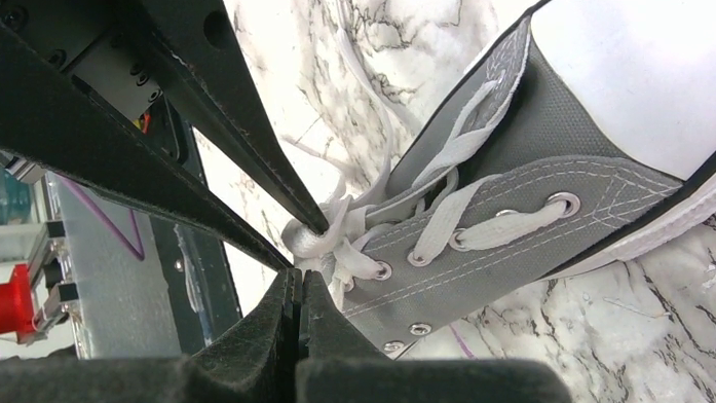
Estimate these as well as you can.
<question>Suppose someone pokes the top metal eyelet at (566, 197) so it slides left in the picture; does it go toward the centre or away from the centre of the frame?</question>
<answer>toward the centre</answer>
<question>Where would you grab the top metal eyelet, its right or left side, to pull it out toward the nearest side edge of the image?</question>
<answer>right</answer>
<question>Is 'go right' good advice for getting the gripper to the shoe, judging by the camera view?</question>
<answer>yes</answer>
